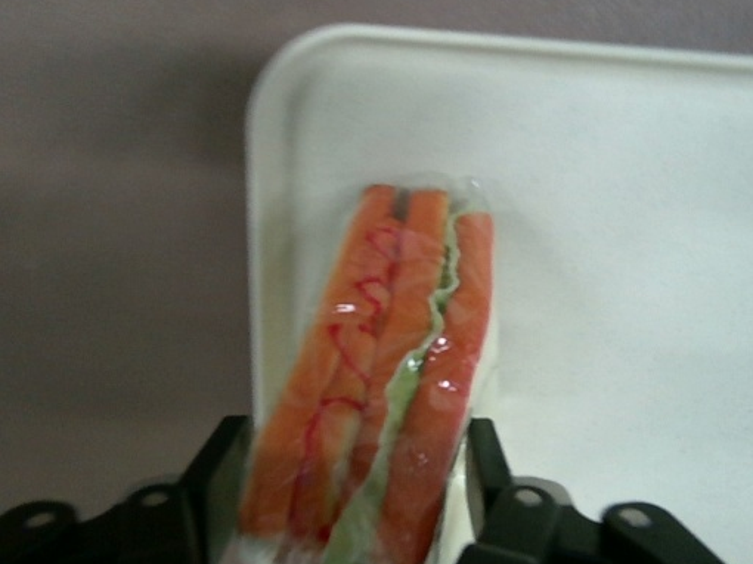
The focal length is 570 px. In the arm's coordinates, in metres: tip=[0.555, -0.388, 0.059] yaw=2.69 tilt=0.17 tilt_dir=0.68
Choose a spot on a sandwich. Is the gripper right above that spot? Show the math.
Sandwich: pixel (378, 391)
Going straight down, the gripper lands at: (382, 346)
Gap right in the image ≈ 0.009 m
Gap up in the image ≈ 0.032 m (measured parallel to the ground, though from here the point appears below the landing spot)
Image right, in the arm's axes = (cos(yaw), sin(yaw)) = (cos(2.69), sin(2.69)) = (-0.900, 0.436)
Image up, in the arm's axes = (-sin(yaw), cos(yaw)) = (-0.436, -0.900)
Move = gap right * image right + gap up * image up = 0.009 * (-0.900, 0.436) + 0.032 * (-0.436, -0.900) = (-0.022, -0.025) m
Target = tip + move = (0.555, -0.388) + (-0.022, -0.025) = (0.533, -0.413) m
Length of the move = sqrt((-0.022)^2 + (-0.025)^2) = 0.033 m
Lined up (within 0.02 m)? 0.033 >= 0.02, so no
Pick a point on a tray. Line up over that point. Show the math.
Tray: pixel (666, 265)
Going straight down, the gripper lands at: (382, 346)
Gap right in the image ≈ 0.100 m
Gap up in the image ≈ 0.034 m
Image right, in the arm's axes = (cos(yaw), sin(yaw)) = (cos(2.69), sin(2.69)) = (-0.900, 0.436)
Image up, in the arm's axes = (-sin(yaw), cos(yaw)) = (-0.436, -0.900)
Move = gap right * image right + gap up * image up = 0.100 * (-0.900, 0.436) + 0.034 * (-0.436, -0.900) = (-0.105, 0.013) m
Target = tip + move = (0.555, -0.388) + (-0.105, 0.013) = (0.450, -0.375) m
Length of the move = sqrt((-0.105)^2 + 0.013^2) = 0.106 m
Lined up before the move (within 0.02 m)? 0.106 >= 0.02, so no
